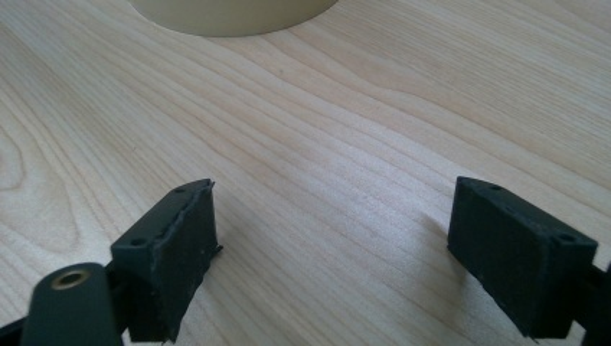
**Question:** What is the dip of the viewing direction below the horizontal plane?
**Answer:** About 61°

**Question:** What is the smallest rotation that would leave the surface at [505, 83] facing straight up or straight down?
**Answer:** About 0°

